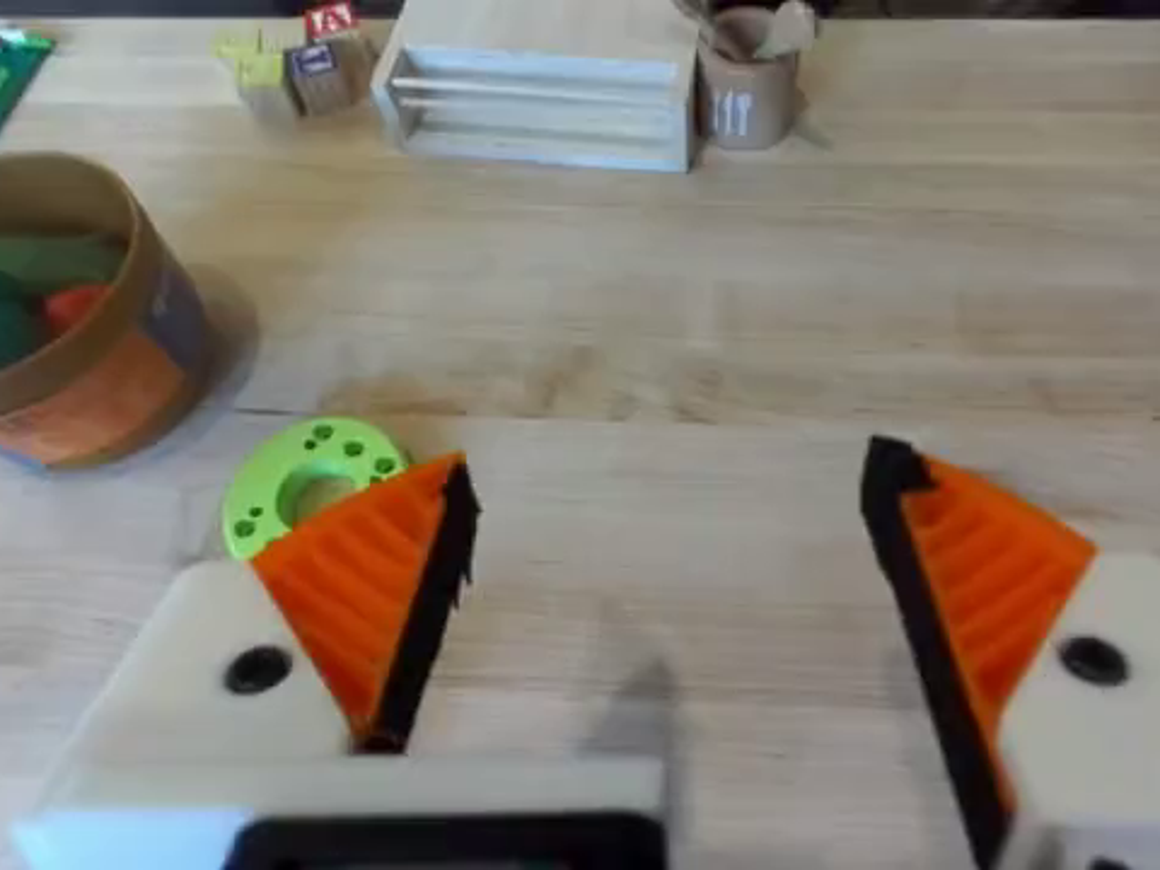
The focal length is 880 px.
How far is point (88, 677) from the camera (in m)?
0.406
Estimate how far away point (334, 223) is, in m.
0.537
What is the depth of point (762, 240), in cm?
51.9
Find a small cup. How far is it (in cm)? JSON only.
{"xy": [750, 85], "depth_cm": 51.4}
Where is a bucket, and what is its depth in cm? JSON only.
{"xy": [68, 409], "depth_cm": 40.1}
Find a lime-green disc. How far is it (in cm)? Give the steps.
Position in the image: (332, 455)
Edges: (224, 519), (377, 431)
Span in pixels = sqrt((377 - 224)**2 + (519 - 431)**2) = 177 px
Physical span ~ 8.2 cm
Distance = focal length * physical span / span in pixels = 880 * 8.2 / 177 = 40.8 cm
